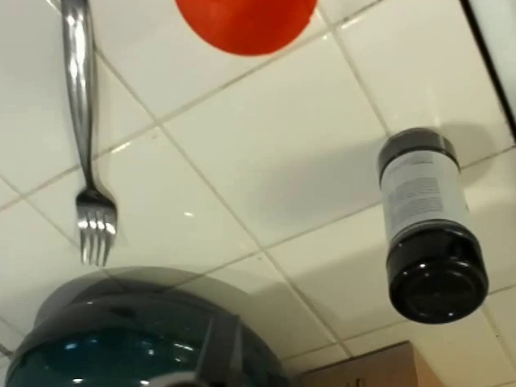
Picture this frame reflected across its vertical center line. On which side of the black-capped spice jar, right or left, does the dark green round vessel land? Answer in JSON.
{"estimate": "right"}

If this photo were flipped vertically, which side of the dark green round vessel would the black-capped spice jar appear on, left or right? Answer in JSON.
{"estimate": "right"}

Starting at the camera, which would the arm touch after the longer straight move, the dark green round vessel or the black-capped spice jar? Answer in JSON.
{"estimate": "the dark green round vessel"}

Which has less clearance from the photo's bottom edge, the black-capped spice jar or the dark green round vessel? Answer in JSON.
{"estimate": "the dark green round vessel"}

